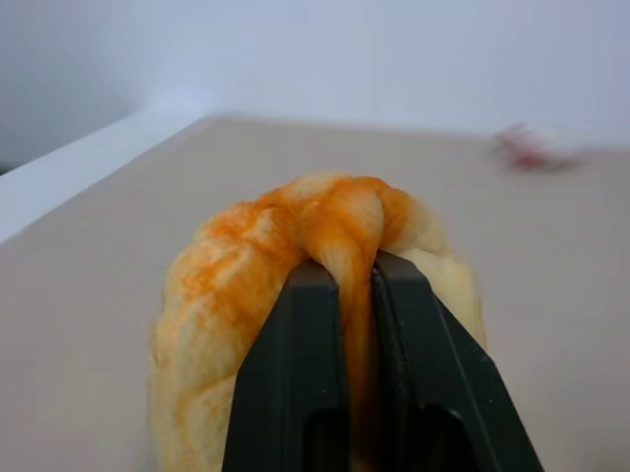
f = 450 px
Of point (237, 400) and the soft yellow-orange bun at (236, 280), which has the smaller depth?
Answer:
point (237, 400)
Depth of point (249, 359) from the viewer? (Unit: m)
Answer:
0.064
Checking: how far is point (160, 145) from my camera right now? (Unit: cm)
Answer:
70.9
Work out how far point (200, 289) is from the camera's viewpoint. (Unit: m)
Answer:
0.092
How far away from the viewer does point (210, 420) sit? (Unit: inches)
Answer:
3.2
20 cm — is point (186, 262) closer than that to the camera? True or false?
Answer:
True
